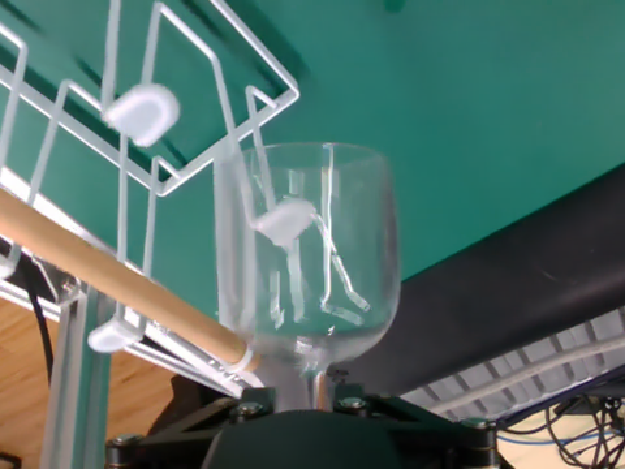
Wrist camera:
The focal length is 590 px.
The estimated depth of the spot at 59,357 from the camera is 435 millimetres.
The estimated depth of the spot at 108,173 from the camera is 428 millimetres.
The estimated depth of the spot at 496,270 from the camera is 548 millimetres.
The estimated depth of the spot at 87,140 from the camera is 395 millimetres.
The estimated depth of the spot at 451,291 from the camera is 563 millimetres.
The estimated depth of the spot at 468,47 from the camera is 399 millimetres.
